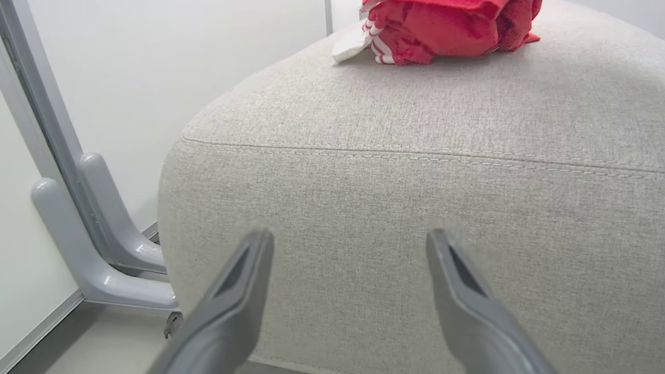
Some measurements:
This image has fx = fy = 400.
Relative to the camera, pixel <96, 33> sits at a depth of 595 mm.
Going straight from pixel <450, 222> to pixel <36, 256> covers 530 mm.
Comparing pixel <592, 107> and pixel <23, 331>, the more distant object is pixel <23, 331>.
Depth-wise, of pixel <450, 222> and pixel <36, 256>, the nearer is pixel <450, 222>.
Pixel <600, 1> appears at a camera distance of 1130 mm.
